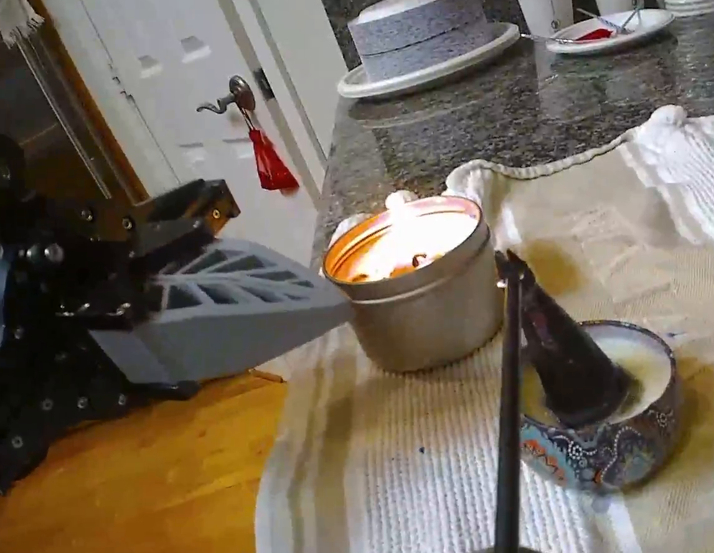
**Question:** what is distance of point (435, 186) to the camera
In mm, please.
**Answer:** 500 mm

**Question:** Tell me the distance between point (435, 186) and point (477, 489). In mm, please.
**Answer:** 330 mm

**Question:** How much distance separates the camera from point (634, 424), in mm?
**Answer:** 164 mm

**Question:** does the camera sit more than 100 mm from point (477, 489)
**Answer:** yep

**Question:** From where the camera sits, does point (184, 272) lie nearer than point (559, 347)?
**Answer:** nope

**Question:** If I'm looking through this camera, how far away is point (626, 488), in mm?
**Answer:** 180 mm

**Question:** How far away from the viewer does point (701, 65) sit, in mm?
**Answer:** 529 mm

